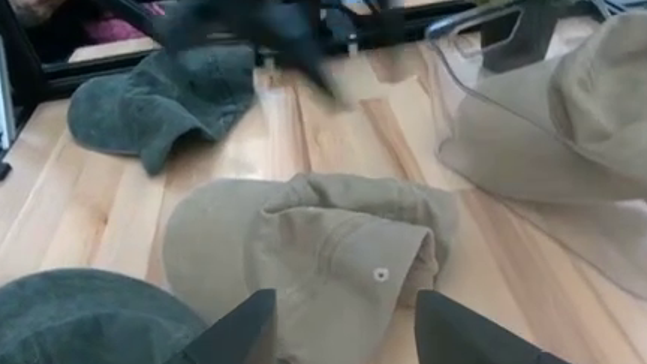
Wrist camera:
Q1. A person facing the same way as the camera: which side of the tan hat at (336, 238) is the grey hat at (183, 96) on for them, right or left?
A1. left

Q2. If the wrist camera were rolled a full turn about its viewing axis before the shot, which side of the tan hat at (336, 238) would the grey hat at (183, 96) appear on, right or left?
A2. left

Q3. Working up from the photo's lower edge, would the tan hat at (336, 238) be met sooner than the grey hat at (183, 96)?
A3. yes

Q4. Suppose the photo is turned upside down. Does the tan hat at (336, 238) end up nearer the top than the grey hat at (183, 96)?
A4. yes

